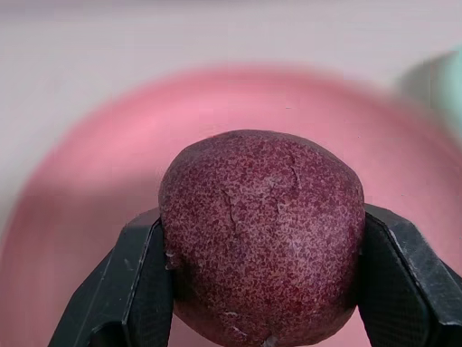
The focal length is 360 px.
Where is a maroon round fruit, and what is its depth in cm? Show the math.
Position in the image: (262, 208)
Edges: (165, 240), (361, 240)
Apparent size = 361 − 165 = 196 px
Actual size ≈ 4.6 cm
Distance from the camera = focal length × actual size ÷ apparent size = 360 × 4.6 ÷ 196 = 8.4 cm
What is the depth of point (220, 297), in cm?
7.7
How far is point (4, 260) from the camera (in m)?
0.14
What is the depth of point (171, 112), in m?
0.19
